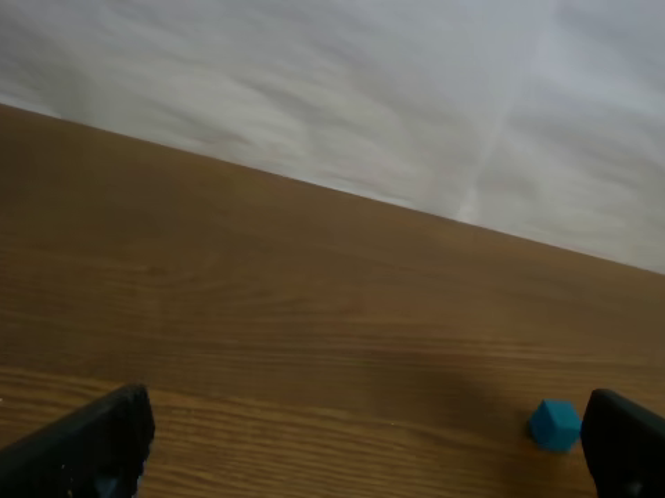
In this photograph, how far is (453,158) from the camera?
0.618 m

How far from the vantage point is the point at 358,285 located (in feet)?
1.481

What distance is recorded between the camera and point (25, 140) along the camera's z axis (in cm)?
51.3

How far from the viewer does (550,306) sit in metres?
0.525

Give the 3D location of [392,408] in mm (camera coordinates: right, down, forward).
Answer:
(45, 118, 328)

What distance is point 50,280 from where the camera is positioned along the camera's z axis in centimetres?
34.7

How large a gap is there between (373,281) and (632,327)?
1.144 ft

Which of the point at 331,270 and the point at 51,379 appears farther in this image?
the point at 331,270

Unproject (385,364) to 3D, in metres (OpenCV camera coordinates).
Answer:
(0.044, 0.094, 0.365)

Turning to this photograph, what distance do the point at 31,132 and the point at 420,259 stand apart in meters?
0.473

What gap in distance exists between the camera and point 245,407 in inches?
11.65

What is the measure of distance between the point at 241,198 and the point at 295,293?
176 millimetres

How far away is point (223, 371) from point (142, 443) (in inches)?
8.86

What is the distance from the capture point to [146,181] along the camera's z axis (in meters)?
0.510

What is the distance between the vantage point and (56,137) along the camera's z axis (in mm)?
536

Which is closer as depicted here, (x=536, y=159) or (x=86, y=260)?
(x=86, y=260)

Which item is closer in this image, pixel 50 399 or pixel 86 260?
pixel 50 399

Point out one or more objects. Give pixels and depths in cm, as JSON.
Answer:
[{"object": "small blue cube", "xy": [554, 423], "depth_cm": 32.4}]
